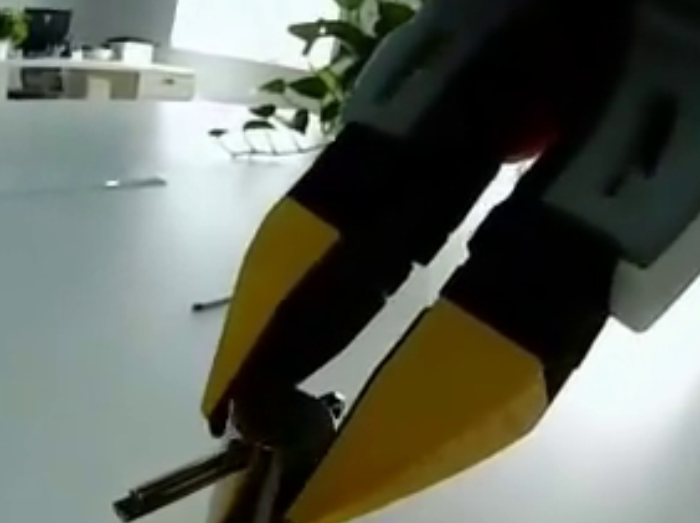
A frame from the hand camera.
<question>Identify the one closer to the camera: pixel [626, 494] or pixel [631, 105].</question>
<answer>pixel [631, 105]</answer>
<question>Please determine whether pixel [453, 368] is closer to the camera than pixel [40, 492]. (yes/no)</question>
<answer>yes</answer>
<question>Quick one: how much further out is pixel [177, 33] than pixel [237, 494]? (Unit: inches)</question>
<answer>146.7 in</answer>
